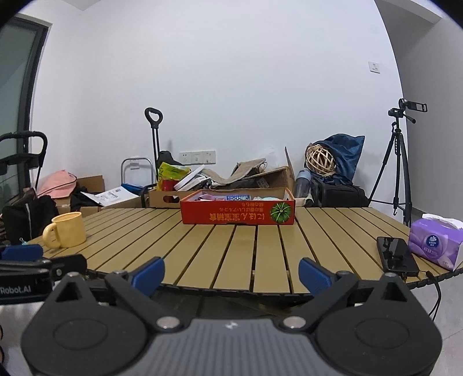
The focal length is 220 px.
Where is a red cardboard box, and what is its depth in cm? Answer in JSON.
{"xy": [254, 212], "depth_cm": 59.3}
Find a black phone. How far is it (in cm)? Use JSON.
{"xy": [398, 260], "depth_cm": 30.6}
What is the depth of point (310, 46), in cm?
109.7
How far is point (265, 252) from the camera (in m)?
0.425
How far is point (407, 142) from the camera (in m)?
1.187
